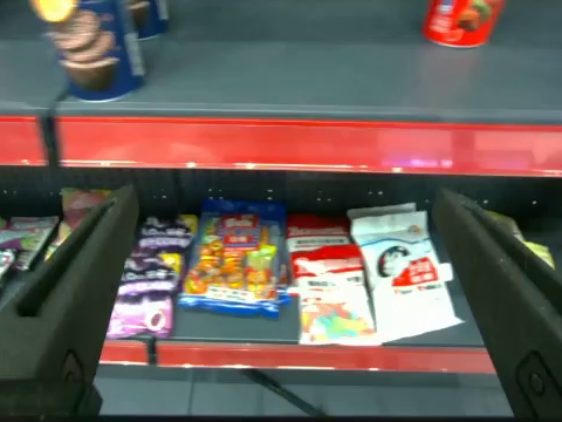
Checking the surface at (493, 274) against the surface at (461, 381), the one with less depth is the surface at (493, 274).
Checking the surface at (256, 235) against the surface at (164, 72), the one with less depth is the surface at (164, 72).
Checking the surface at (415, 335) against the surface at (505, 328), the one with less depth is the surface at (505, 328).
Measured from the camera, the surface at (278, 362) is 61 cm away.
